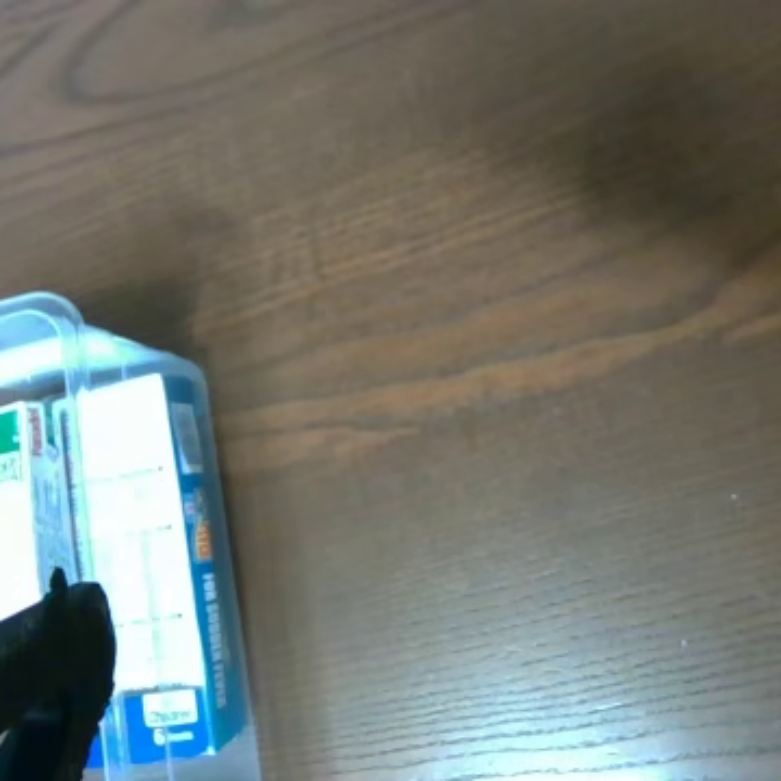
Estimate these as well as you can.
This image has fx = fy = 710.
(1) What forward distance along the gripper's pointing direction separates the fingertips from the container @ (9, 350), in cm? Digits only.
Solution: 20.4
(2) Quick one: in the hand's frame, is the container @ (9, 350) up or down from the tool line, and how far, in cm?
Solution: down: 3.8
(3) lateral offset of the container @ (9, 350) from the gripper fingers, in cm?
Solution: left: 19.2
